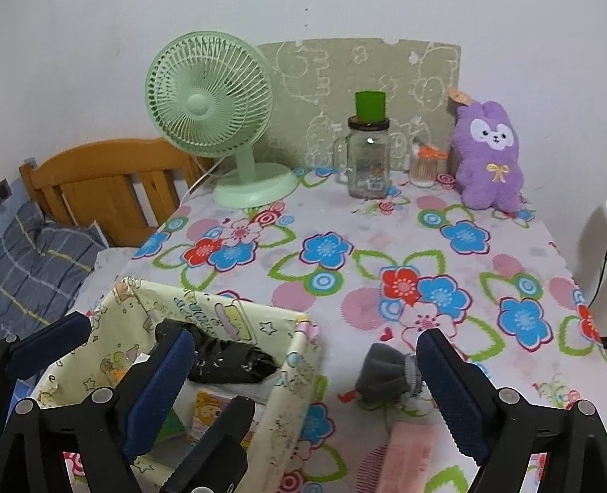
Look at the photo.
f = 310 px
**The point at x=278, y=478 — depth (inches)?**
The depth is 7.0 inches.

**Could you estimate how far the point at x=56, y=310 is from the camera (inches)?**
Around 25.9 inches.

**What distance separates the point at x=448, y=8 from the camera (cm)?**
Close to 40.1 centimeters.

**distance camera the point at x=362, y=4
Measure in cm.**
44.0 centimeters.

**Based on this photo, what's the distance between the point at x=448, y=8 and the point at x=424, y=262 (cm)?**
48.5 centimeters or so.

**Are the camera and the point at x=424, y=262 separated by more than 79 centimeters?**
No

